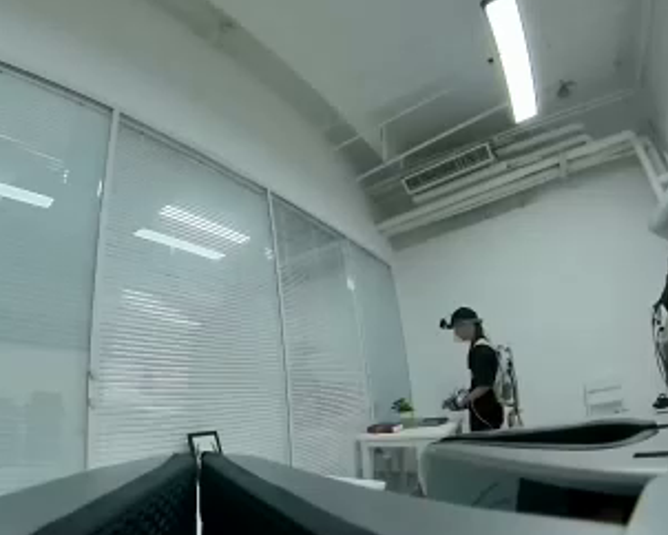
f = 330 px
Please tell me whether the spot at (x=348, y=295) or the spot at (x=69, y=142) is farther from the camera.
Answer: spot at (x=348, y=295)
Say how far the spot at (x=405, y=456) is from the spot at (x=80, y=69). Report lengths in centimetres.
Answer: 349
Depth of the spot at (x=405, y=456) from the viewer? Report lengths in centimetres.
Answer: 270
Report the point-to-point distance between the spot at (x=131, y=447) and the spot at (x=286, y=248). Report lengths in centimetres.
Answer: 152
